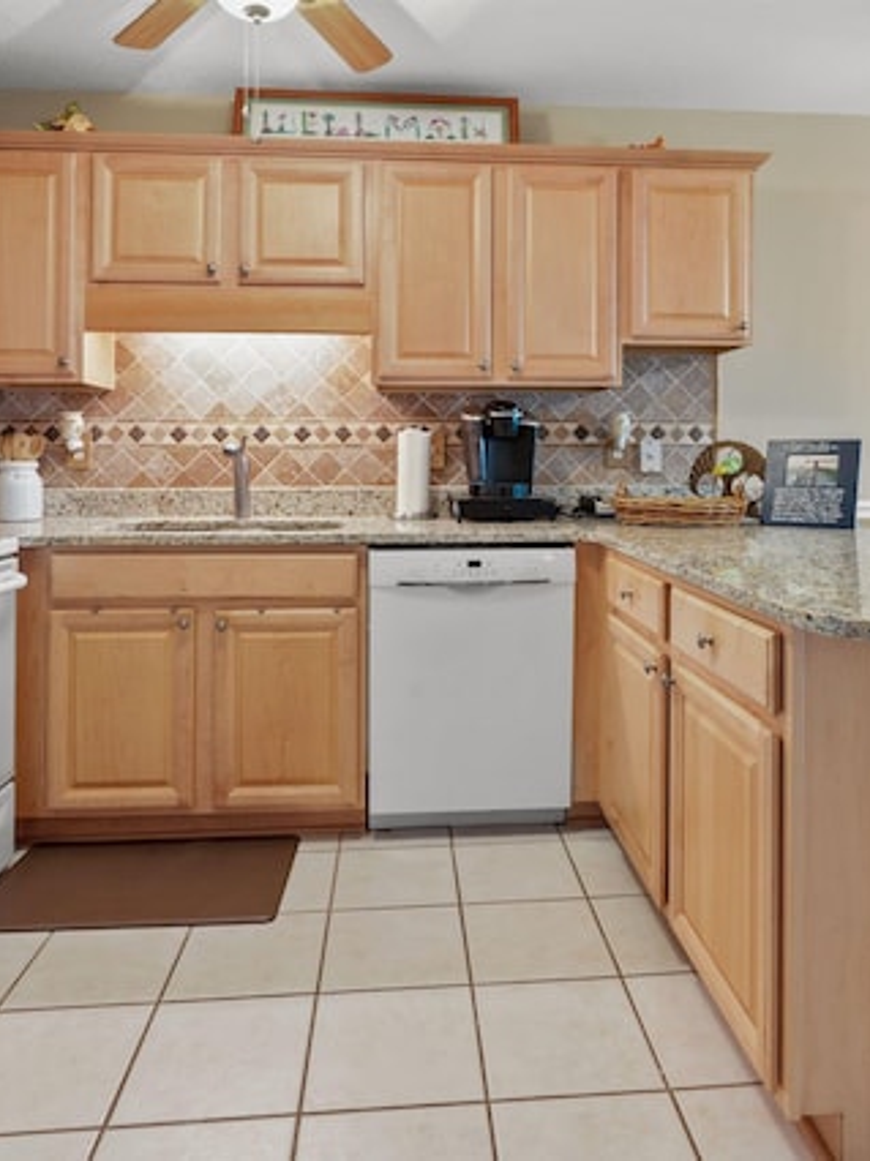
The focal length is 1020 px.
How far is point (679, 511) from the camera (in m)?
3.012
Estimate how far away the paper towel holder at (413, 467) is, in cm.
335.7
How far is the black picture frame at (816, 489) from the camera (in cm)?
293.2
